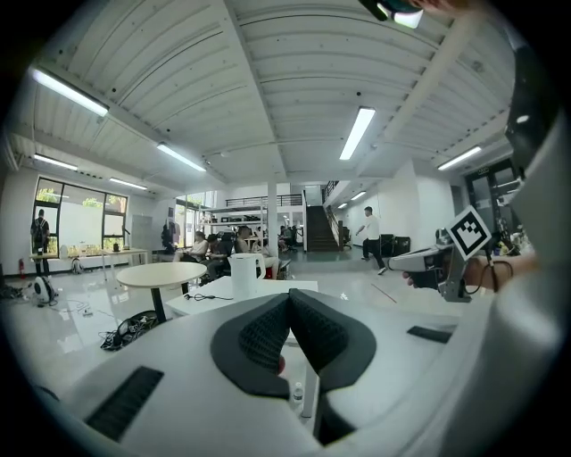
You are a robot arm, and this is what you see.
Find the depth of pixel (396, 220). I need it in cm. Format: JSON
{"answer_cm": 257}
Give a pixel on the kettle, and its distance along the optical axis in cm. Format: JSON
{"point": [244, 275], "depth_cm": 56}
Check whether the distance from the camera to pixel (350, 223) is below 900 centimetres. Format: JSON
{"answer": true}
